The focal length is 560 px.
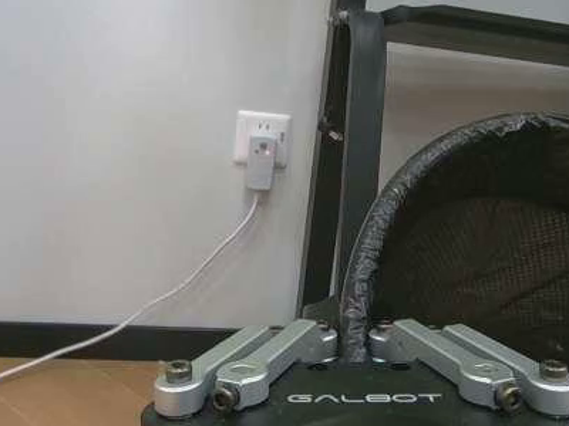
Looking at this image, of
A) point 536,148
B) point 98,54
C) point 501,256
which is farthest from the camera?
point 98,54

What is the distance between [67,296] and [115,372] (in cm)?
14.6

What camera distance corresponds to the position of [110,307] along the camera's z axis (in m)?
0.945

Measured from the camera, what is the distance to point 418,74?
35.58 inches

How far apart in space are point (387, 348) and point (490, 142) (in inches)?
3.92

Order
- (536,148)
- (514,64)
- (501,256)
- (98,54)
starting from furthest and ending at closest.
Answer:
1. (514,64)
2. (98,54)
3. (501,256)
4. (536,148)

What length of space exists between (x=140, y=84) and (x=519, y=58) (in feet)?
1.939

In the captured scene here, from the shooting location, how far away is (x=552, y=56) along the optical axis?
755 millimetres

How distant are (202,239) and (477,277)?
2.332 feet

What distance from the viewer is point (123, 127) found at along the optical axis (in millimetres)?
876

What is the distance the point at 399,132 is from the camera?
3.034 feet

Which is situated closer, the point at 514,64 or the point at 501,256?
the point at 501,256

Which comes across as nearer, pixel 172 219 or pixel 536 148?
pixel 536 148

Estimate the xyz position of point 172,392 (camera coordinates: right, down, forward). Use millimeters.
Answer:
(-25, 41, 132)

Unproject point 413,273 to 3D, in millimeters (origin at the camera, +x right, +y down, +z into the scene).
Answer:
(58, 27, 251)

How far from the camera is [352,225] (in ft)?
2.081

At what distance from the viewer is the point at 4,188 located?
88.0 cm

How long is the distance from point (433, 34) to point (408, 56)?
8.86 inches

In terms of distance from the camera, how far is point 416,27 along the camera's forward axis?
633 mm

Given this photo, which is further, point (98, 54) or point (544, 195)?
point (98, 54)

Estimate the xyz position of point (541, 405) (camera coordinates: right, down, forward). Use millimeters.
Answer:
(59, 44, 126)

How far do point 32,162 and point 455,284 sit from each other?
780mm

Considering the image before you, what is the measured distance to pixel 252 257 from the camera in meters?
0.951
